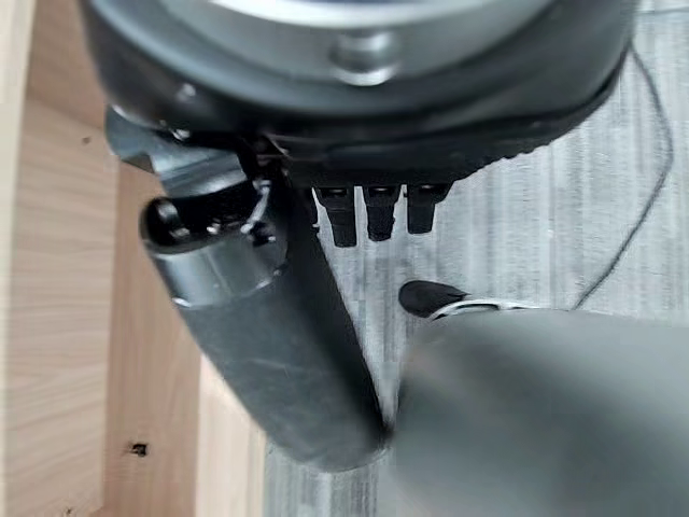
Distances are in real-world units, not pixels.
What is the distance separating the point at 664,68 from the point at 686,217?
0.232m

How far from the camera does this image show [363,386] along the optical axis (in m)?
0.100

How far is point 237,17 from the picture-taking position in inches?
1.38

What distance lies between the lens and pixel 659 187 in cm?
49.0

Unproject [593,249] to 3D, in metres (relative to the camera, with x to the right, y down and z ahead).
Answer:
(0.391, -0.031, 0.508)

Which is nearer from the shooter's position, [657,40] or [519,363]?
[519,363]

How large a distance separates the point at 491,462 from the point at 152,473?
72.2 centimetres

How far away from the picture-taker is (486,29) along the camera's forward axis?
32 millimetres

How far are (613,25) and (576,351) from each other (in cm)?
5.7

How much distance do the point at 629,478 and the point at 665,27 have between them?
2.485 feet

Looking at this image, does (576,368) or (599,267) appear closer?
(576,368)

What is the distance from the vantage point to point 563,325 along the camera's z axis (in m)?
0.093

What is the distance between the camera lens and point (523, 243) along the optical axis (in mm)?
530

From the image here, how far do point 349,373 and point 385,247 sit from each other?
50.1cm

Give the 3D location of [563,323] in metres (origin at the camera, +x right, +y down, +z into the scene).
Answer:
(0.067, 0.016, 0.099)

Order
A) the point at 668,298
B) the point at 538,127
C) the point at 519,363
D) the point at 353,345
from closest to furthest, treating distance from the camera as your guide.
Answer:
the point at 538,127 → the point at 519,363 → the point at 353,345 → the point at 668,298

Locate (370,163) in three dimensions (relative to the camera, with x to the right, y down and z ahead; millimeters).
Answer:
(5, -18, 55)

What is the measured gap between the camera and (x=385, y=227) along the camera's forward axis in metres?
0.149

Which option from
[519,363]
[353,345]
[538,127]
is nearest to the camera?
[538,127]

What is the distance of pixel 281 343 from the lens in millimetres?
66

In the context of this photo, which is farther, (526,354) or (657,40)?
(657,40)

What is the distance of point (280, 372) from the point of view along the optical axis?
72 mm
